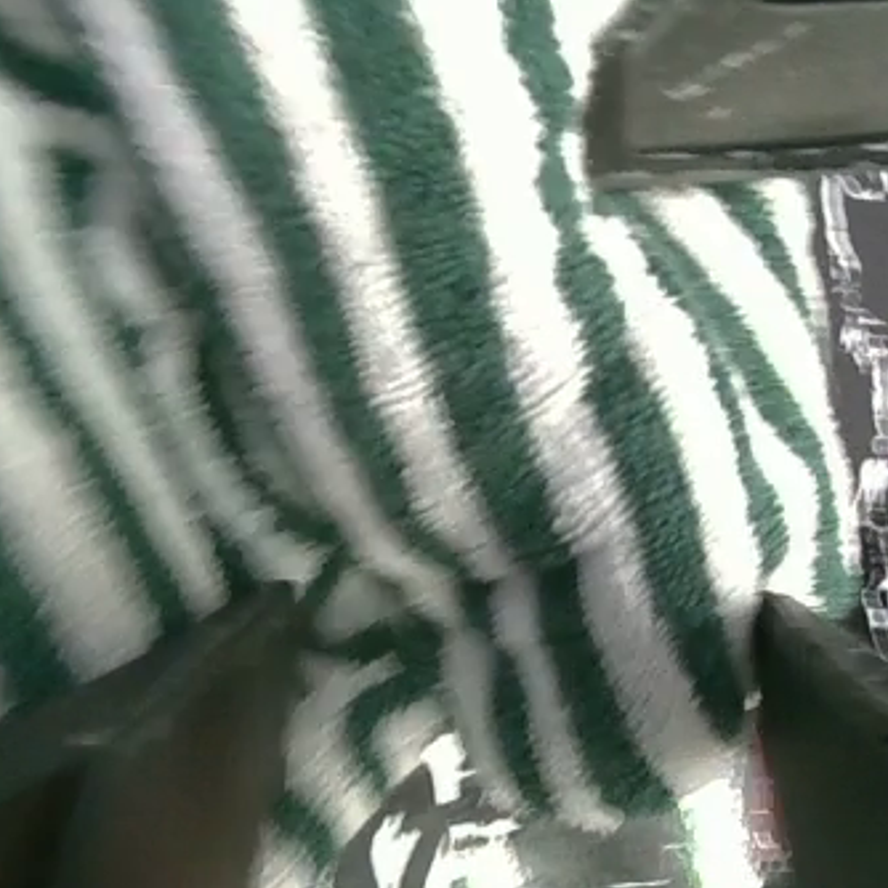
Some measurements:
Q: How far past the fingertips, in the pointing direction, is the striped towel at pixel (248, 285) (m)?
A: 0.011
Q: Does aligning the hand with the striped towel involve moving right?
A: no
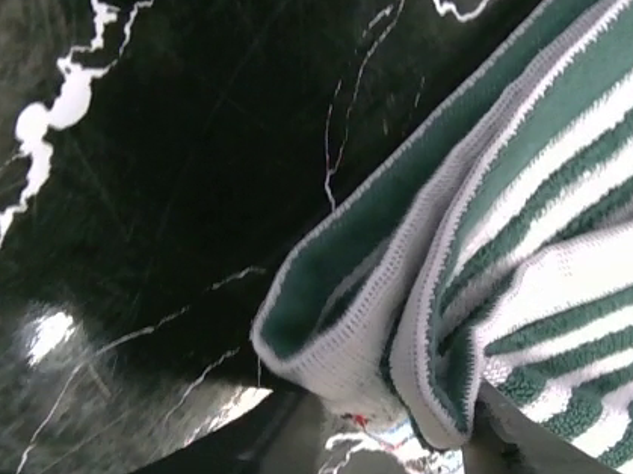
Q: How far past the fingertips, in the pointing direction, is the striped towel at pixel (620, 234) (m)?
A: 0.030
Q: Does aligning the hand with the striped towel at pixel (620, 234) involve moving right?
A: yes
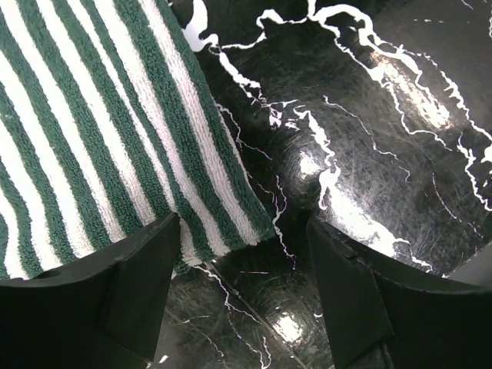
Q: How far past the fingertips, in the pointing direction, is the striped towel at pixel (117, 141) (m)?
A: 0.028
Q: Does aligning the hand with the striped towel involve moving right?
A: no
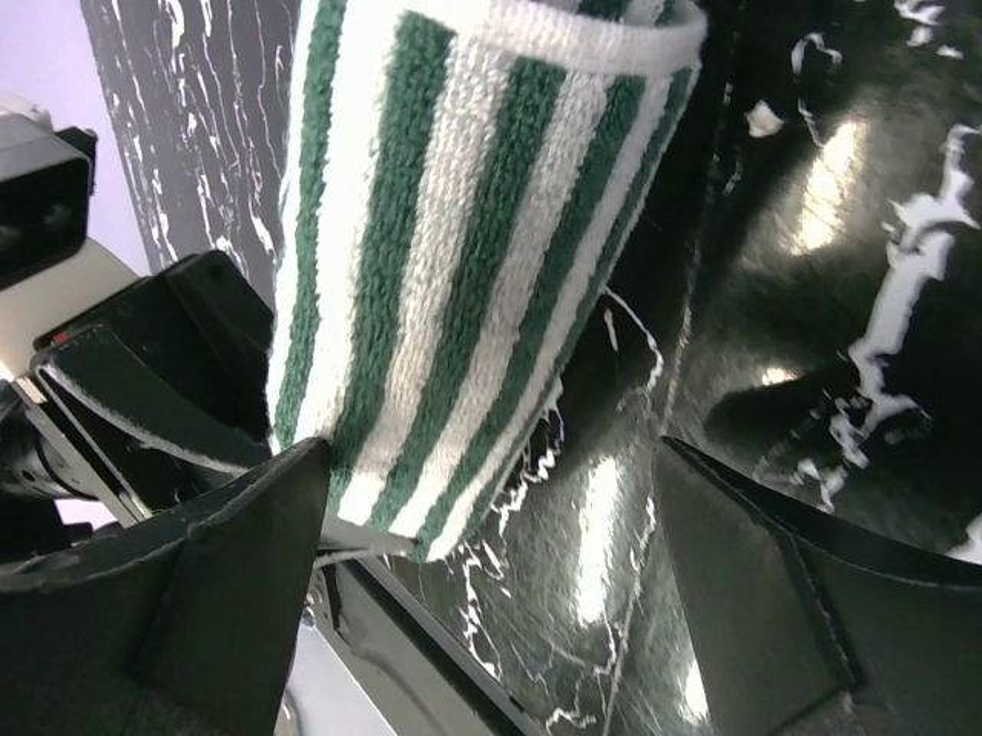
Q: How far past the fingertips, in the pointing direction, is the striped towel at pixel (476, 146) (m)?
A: 0.010
